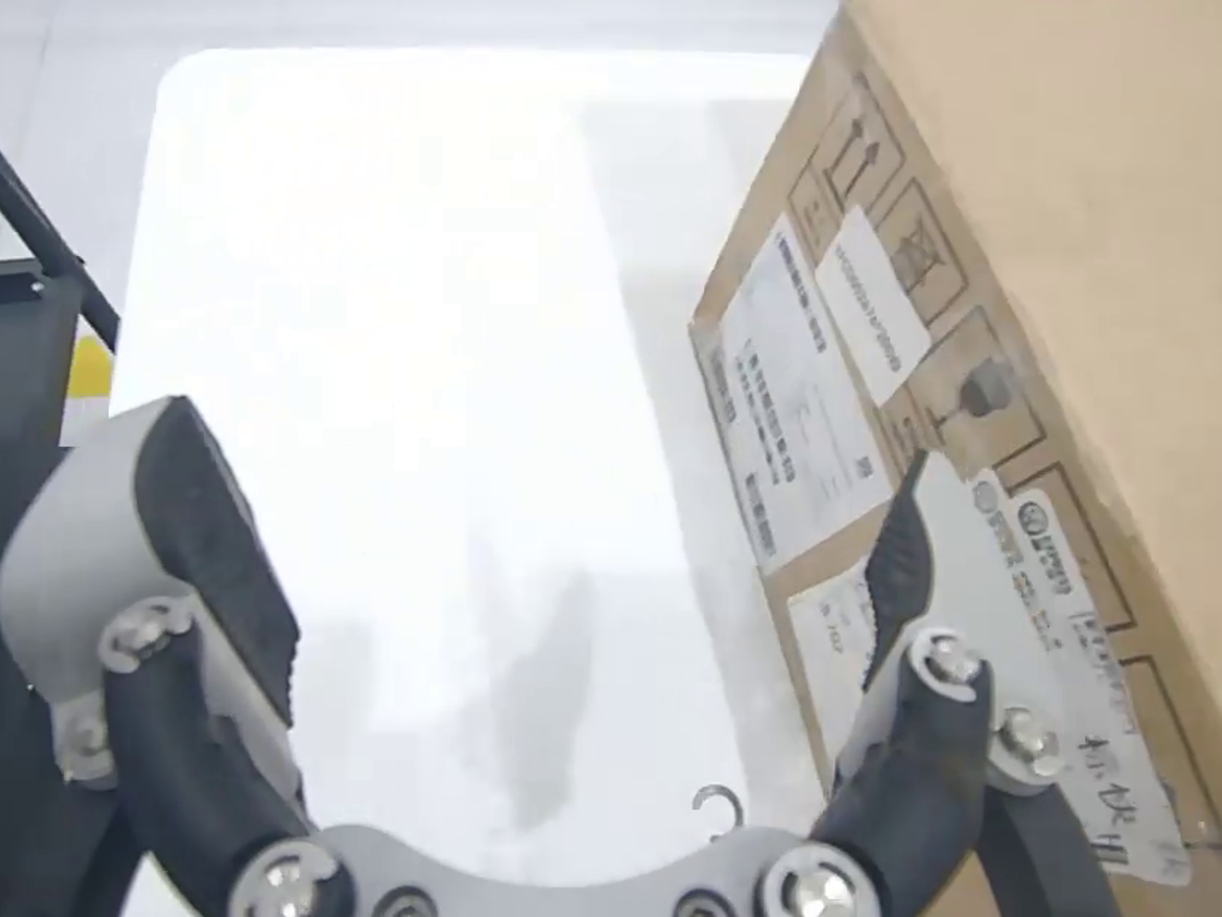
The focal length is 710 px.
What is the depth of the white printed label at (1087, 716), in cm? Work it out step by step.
True size: about 8.8 cm
Edges: (996, 477), (1149, 880)
Size in pixels = sqrt((1149 - 996)^2 + (880 - 477)^2) = 431 px
Distance from the camera = focal length * true size / size in pixels = 710 * 8.8 / 431 = 14.5 cm
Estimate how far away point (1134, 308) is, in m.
0.154
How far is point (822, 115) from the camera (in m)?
0.221
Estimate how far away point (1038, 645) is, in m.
0.089
